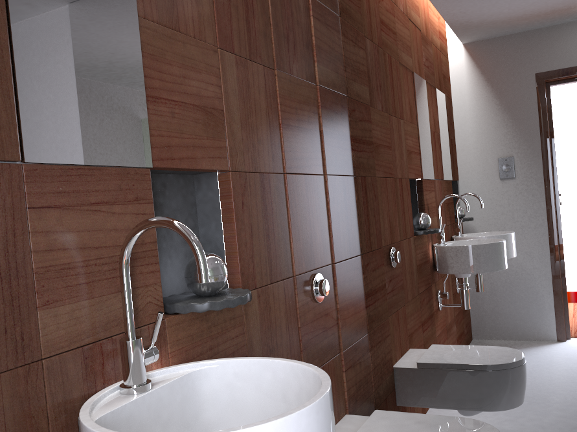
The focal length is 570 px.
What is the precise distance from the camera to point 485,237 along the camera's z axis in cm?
210

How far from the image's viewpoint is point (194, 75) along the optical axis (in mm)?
1371

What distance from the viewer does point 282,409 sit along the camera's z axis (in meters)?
1.12

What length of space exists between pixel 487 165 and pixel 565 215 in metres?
0.31

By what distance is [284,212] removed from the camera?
1742 mm

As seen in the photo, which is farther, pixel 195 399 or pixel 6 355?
pixel 195 399

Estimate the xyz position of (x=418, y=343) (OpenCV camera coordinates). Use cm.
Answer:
(50, 49, 223)

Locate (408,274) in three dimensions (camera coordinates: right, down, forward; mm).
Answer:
(464, 227, 2232)

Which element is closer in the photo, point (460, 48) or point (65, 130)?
point (65, 130)

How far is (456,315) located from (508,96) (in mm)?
816

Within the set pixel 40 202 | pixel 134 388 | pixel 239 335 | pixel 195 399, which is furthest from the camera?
pixel 239 335

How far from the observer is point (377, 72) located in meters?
2.25

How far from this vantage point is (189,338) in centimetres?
126

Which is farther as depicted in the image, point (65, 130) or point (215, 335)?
point (215, 335)

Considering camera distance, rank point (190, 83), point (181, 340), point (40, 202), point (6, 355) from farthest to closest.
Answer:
1. point (190, 83)
2. point (181, 340)
3. point (40, 202)
4. point (6, 355)

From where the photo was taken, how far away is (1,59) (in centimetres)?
89

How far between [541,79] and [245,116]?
3.58ft

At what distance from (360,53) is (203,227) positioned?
1.13 metres

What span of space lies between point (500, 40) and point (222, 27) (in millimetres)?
1079

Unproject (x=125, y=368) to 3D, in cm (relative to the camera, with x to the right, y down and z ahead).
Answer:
(-29, 27, 101)

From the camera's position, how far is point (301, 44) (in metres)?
1.95

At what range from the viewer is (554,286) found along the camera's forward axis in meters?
2.01

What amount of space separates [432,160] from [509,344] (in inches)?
28.6
